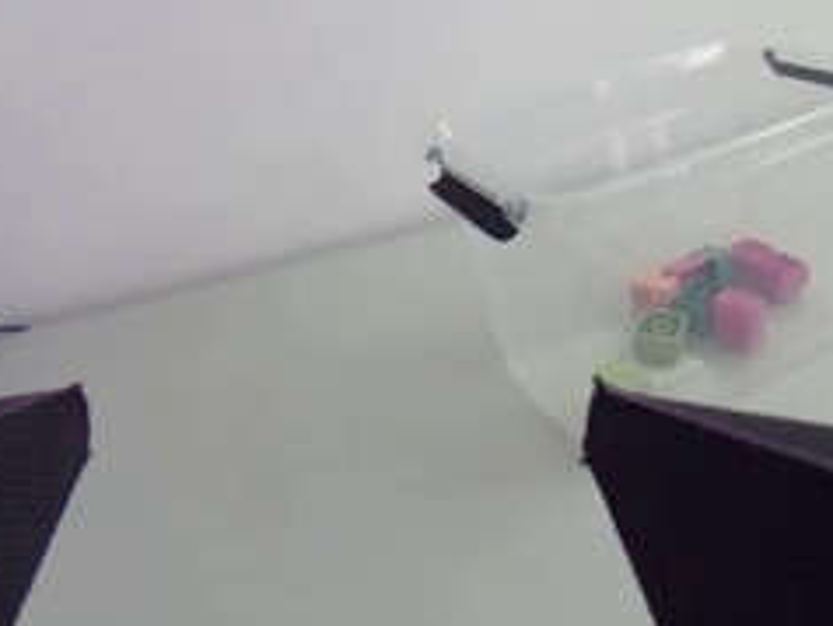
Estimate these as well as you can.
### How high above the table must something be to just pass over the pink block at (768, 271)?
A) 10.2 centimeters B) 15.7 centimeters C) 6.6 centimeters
A

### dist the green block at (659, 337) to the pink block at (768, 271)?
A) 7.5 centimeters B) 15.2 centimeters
A

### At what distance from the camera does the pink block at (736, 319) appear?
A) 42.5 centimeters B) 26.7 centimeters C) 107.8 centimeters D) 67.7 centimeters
A

